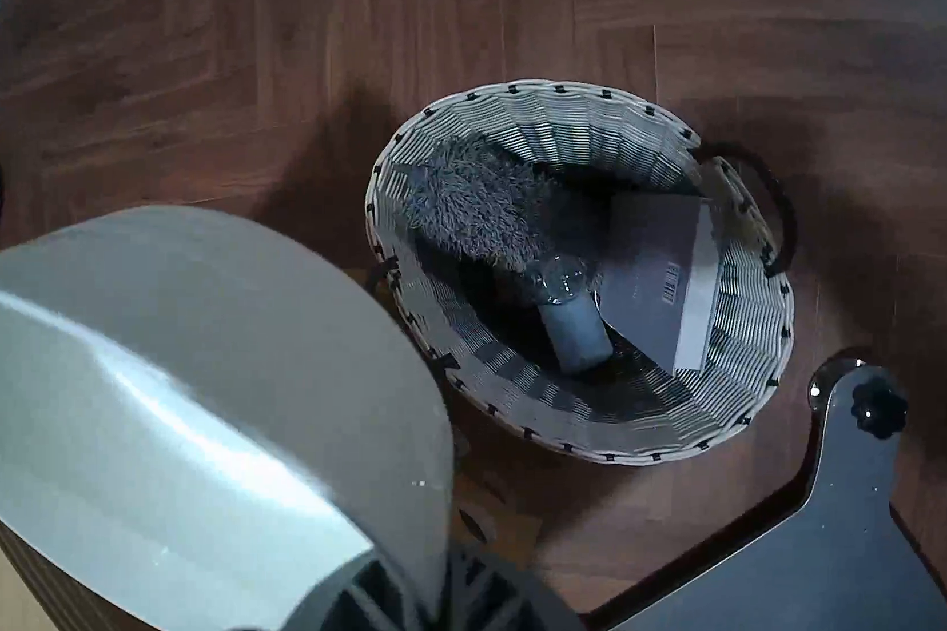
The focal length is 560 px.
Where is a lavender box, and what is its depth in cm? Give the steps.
Location: (654, 272)
Opposite edges: (649, 358), (666, 193)
Apparent span = √((666 - 649)² + (358 - 193)²) = 166 px
Physical span ≈ 16.3 cm
Depth = focal length · physical span / apparent span = 560 · 16.3 / 166 = 55.0 cm
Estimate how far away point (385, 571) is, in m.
0.096
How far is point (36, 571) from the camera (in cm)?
17.2
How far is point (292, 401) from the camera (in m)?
0.083
